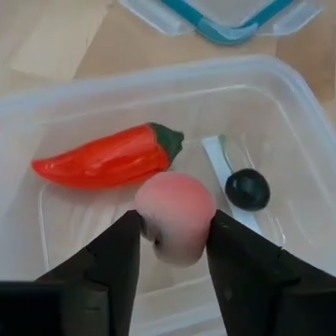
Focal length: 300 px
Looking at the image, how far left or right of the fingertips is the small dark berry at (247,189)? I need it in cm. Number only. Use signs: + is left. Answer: -4
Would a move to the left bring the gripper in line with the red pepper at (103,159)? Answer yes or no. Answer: yes
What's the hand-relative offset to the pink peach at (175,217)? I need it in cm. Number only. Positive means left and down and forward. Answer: (0, -1, -1)
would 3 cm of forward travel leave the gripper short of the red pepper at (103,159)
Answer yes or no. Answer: yes
